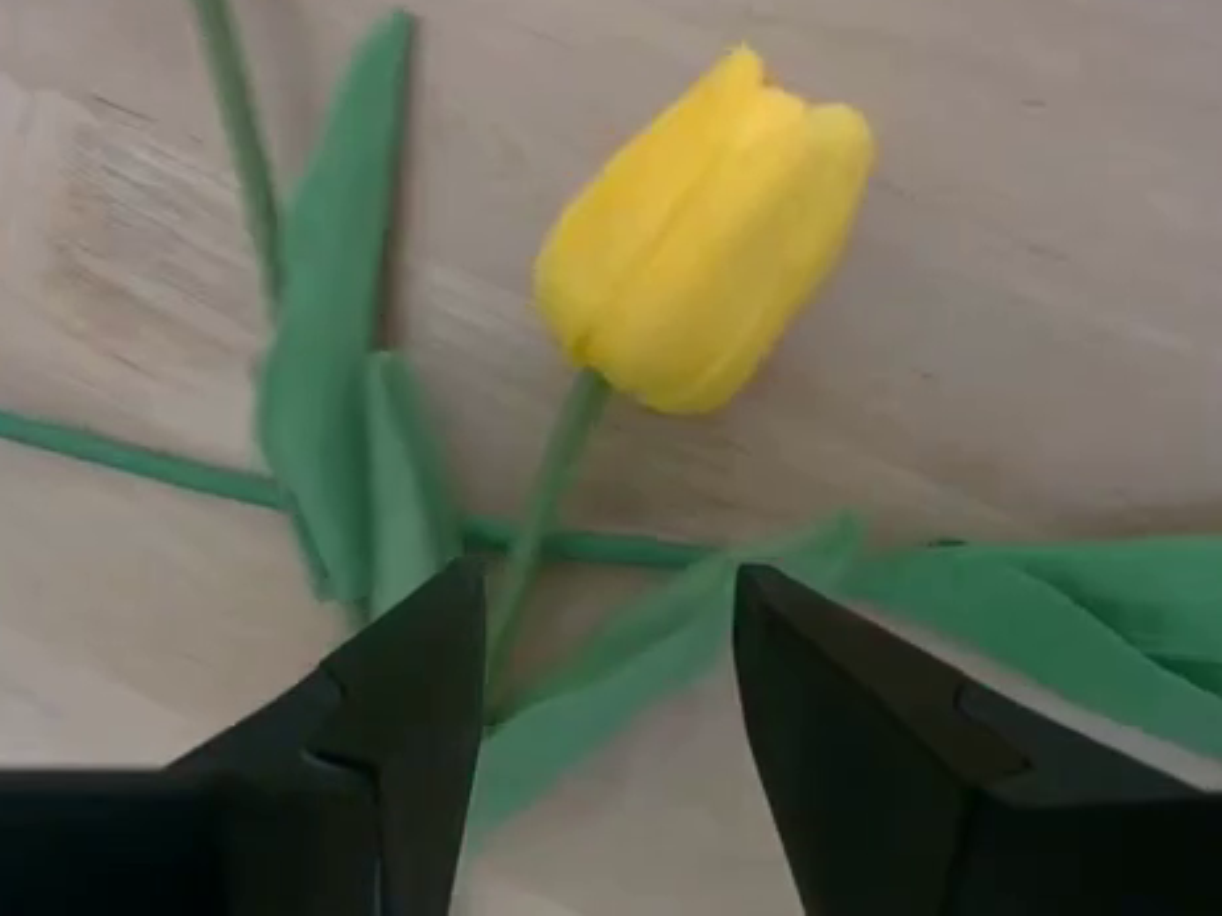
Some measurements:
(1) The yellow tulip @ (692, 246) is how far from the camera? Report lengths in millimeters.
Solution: approx. 99 mm
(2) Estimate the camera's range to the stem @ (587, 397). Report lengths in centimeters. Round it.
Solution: approx. 13 cm
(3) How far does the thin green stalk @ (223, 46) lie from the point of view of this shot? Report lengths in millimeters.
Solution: approx. 136 mm
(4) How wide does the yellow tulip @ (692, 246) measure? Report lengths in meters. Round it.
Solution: approx. 0.04 m
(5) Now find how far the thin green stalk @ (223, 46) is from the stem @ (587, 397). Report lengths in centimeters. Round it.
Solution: approx. 8 cm
